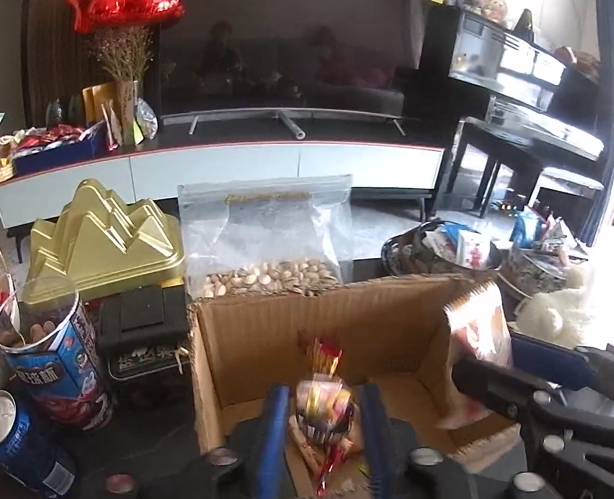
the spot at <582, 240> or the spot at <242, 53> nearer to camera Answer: the spot at <242, 53>
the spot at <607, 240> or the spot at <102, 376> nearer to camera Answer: the spot at <102, 376>
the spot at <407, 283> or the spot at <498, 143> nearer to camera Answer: the spot at <407, 283>
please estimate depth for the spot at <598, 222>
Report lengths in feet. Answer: 5.2 ft
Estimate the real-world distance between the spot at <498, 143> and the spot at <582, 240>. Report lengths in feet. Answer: 2.9 ft
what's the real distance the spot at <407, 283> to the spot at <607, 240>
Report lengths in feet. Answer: 7.8 ft
